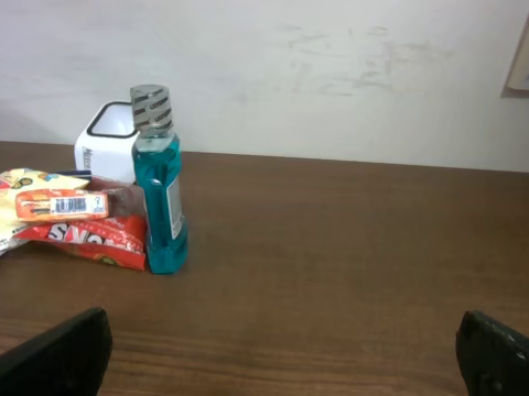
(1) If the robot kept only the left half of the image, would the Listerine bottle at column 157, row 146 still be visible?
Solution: Yes
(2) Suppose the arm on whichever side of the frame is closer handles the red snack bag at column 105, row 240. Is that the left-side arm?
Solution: Yes
